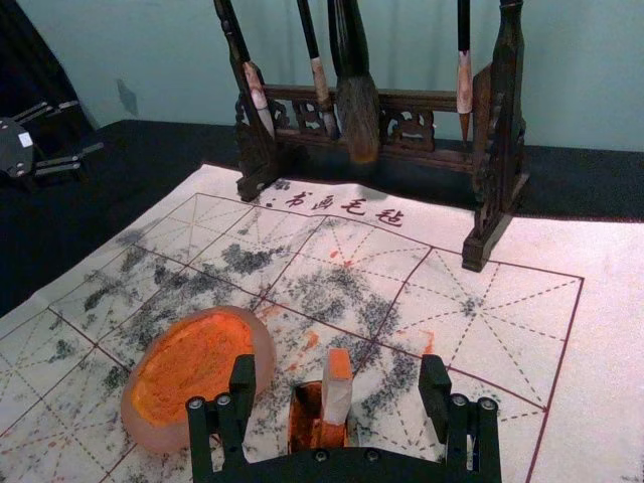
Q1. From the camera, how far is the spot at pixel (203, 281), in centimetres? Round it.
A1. 35 centimetres

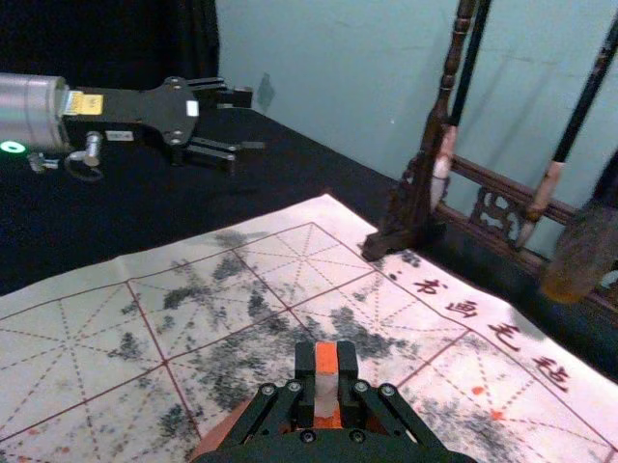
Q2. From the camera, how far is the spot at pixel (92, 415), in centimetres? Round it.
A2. 22 centimetres

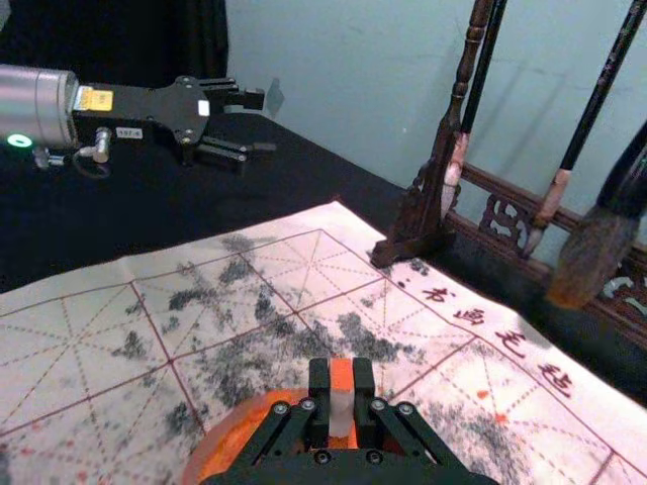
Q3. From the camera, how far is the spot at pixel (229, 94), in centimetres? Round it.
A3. 35 centimetres

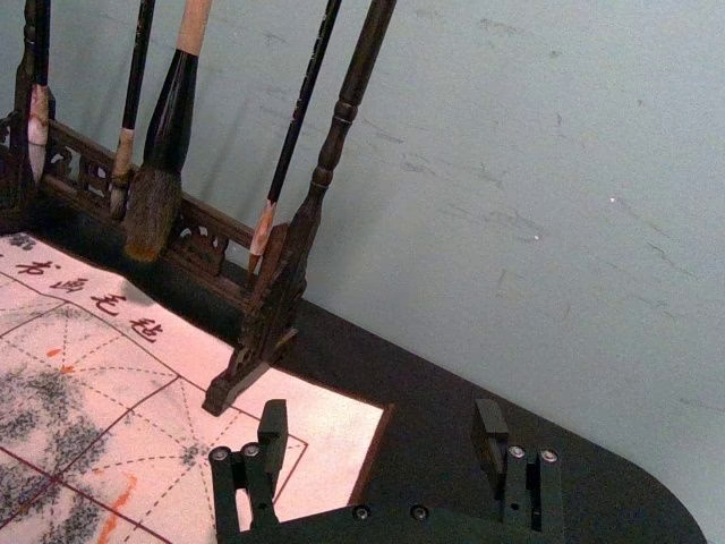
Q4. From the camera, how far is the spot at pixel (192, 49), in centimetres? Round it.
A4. 26 centimetres

